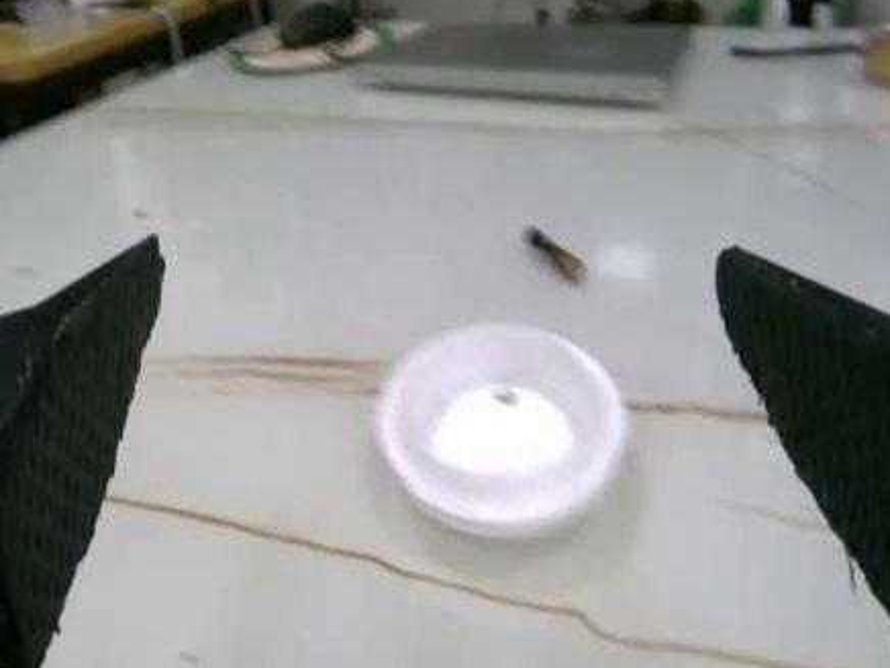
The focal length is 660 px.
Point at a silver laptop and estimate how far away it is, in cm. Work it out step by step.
Pixel: (576, 64)
Endpoints: (354, 66), (676, 66)
Apparent size = 676 - 354 = 322 px
Actual size ≈ 30.4 cm
Distance = focal length · actual size / apparent size = 660 · 30.4 / 322 = 62.3 cm
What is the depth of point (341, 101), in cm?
66.4
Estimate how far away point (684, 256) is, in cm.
36.1
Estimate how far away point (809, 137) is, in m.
0.460
